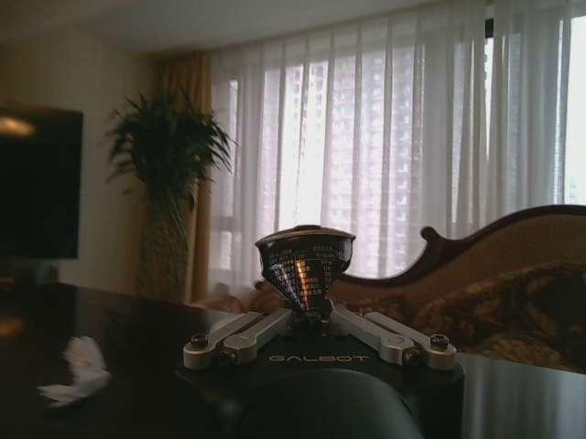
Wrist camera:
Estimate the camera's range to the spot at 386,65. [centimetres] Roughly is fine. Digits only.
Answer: 232
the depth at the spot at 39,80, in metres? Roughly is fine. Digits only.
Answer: 2.46
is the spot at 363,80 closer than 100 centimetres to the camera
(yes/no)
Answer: No.
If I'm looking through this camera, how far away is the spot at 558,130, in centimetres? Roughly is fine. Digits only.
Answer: 193
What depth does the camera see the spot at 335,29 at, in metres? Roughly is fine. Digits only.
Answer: 2.46
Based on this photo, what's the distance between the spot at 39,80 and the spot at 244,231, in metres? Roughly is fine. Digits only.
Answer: 1.77
